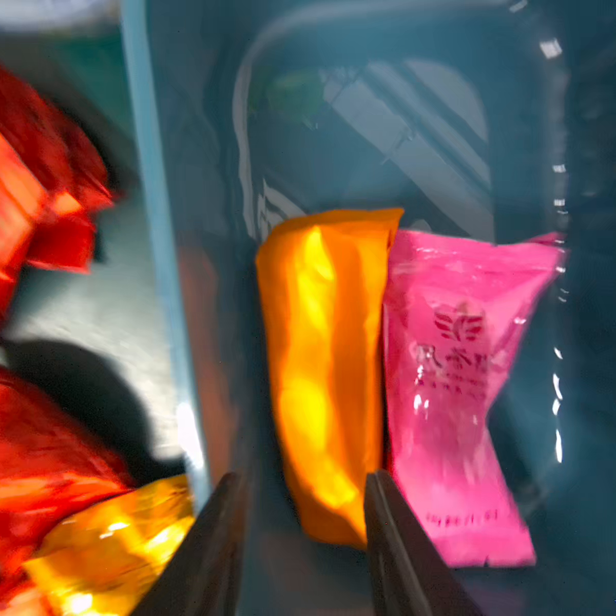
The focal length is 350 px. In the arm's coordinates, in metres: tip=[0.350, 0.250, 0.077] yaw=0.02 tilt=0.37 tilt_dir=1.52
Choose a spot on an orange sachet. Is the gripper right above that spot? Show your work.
Orange sachet: at (325, 346)
Going straight down, the gripper lands at: (286, 443)
Offset right in the image ≈ 0.014 m
Offset up in the image ≈ 0.034 m
Image right, in the arm's axes = (cos(yaw), sin(yaw)) = (cos(0.02), sin(0.02)) = (1.000, 0.020)
Image up, in the arm's axes = (-sin(yaw), cos(yaw)) = (-0.020, 1.000)
Move = offset right × image right + offset up × image up = 0.014 × (1.000, 0.020) + 0.034 × (-0.020, 1.000) = (0.013, 0.034) m
Goal = tip + move = (0.350, 0.250) + (0.013, 0.034) = (0.363, 0.284) m
Distance to move = √(0.013² + 0.034²) = 0.036 m
Lined up (within 0.02 m)? 0.036 ≥ 0.02, so no
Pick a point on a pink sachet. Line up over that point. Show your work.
Pink sachet: at (458, 373)
Going straight down, the gripper lands at: (286, 443)
Offset right in the image ≈ 0.062 m
Offset up in the image ≈ 0.024 m
Image right, in the arm's axes = (cos(yaw), sin(yaw)) = (cos(0.02), sin(0.02)) = (1.000, 0.020)
Image up, in the arm's axes = (-sin(yaw), cos(yaw)) = (-0.020, 1.000)
Move = offset right × image right + offset up × image up = 0.062 × (1.000, 0.020) + 0.024 × (-0.020, 1.000) = (0.062, 0.025) m
Goal = tip + move = (0.350, 0.250) + (0.062, 0.025) = (0.412, 0.275) m
Distance to move = √(0.062² + 0.025²) = 0.067 m
Lined up already (within 0.02 m)? 0.067 ≥ 0.02, so no
